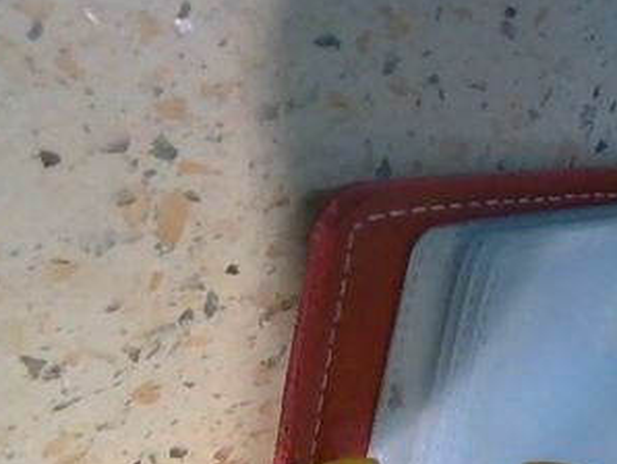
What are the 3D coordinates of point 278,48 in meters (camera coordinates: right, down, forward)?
(-0.003, -0.018, 0.079)

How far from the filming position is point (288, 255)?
9.1 centimetres

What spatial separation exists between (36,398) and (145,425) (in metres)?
0.01

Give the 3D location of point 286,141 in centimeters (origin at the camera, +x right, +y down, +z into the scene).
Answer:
(-0.2, -0.9, 8.4)

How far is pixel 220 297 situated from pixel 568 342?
50 millimetres

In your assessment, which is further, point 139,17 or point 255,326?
point 255,326

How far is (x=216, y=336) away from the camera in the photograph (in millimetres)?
90

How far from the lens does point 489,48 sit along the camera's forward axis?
9.2 cm

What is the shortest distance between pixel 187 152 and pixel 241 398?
0.03m

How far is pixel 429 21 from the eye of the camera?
87mm

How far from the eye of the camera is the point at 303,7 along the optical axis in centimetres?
7.9

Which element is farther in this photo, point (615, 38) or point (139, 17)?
point (615, 38)

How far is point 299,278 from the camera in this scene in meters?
0.09

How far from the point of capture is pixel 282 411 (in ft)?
0.31

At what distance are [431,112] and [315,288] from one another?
24 millimetres

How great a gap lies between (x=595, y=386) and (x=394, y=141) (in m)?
0.05

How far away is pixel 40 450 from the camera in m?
0.09

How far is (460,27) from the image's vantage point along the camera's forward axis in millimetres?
89

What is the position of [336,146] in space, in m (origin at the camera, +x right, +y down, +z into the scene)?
(0.003, -0.009, 0.088)
